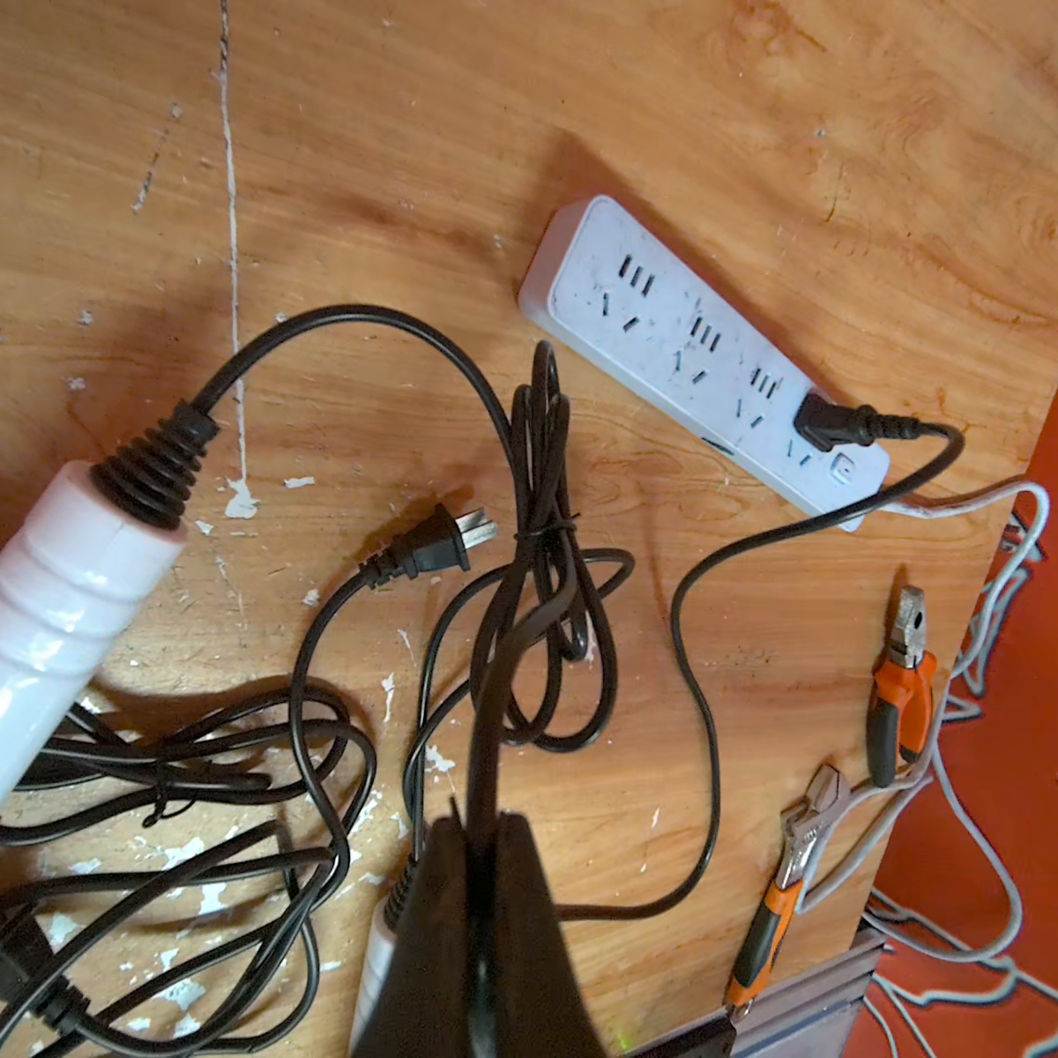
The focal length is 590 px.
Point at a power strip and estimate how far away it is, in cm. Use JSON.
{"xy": [611, 292], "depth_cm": 21.9}
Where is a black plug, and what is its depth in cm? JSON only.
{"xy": [829, 424], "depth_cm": 26.8}
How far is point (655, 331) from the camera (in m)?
0.232
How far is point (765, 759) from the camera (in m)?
0.391
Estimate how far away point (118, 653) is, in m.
0.202
